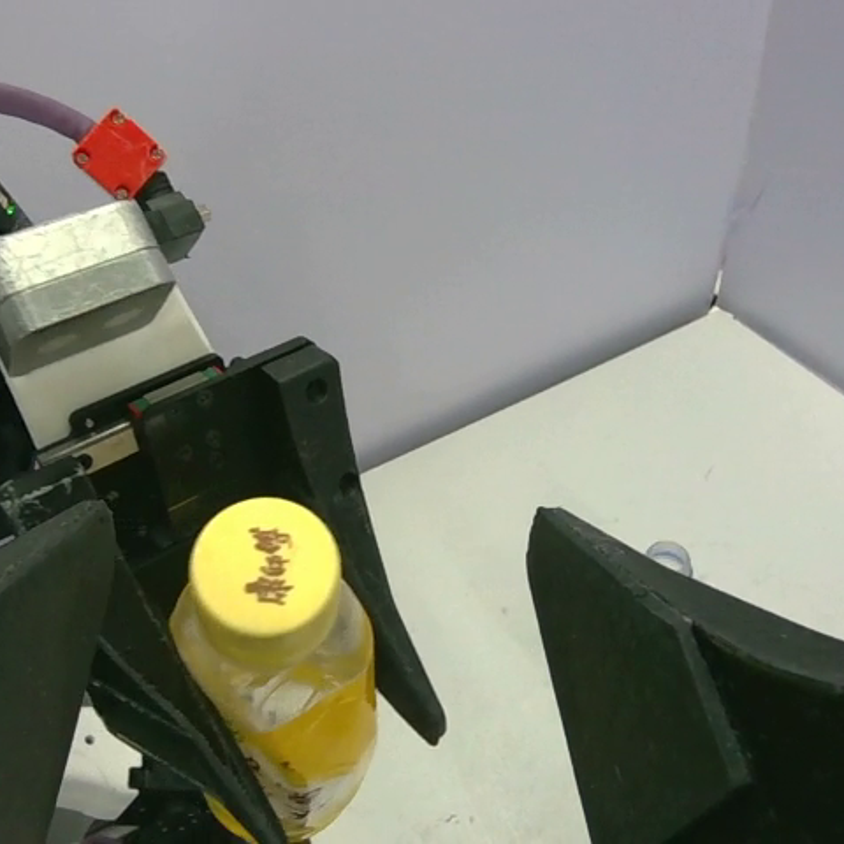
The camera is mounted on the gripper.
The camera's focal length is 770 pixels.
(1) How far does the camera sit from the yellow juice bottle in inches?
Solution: About 5.6 inches
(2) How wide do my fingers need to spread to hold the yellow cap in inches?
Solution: About 1.1 inches
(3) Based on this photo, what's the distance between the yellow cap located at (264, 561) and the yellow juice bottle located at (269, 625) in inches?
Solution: About 0.5 inches
